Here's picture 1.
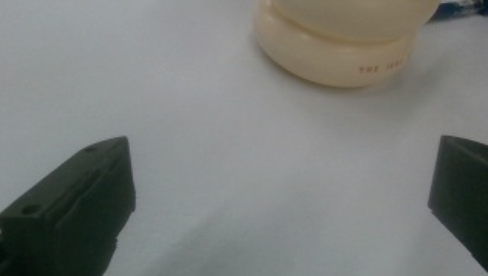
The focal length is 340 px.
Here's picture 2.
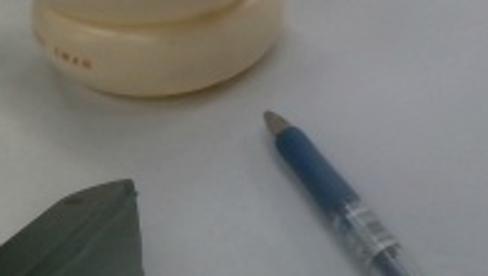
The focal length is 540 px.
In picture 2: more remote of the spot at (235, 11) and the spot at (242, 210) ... The spot at (235, 11).
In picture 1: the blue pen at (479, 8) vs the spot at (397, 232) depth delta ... 130mm.
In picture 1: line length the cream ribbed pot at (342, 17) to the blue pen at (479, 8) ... 199mm.
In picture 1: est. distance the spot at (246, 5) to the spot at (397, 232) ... 191mm.
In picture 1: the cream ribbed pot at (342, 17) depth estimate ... 162mm.
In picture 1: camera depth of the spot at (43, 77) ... 185mm.
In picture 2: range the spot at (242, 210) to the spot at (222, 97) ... 60mm.
